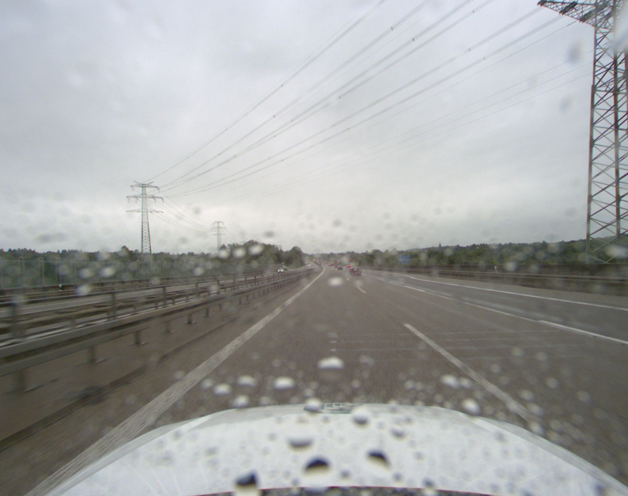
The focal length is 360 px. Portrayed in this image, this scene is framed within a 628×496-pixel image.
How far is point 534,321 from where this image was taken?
9.20 metres

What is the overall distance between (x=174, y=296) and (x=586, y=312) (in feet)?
45.1

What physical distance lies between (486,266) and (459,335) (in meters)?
31.1

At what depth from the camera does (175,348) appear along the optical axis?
6.76 metres

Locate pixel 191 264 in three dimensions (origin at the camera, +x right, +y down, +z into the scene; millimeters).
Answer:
(-21950, 3188, 66764)

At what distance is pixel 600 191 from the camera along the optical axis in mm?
48118

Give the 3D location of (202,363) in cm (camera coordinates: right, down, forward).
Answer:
(-185, 191, 607)

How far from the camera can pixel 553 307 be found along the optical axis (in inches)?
479

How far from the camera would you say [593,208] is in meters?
49.2

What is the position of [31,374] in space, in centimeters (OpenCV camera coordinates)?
(-355, 159, 468)

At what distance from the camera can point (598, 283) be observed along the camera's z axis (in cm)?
2039

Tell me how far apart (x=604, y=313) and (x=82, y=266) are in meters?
42.8

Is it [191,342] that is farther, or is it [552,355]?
[191,342]

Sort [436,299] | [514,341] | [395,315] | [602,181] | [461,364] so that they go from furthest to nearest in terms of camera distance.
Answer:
[602,181]
[436,299]
[395,315]
[514,341]
[461,364]

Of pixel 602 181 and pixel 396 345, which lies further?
pixel 602 181

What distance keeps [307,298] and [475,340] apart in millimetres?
11541

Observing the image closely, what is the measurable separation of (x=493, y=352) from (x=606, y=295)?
47.2ft

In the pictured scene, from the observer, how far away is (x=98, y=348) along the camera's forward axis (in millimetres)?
6030

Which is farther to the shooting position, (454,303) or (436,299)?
(436,299)

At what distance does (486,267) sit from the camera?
118 ft

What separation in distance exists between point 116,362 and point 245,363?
202cm

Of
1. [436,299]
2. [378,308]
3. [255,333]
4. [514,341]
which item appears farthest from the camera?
[436,299]

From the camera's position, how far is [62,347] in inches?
188
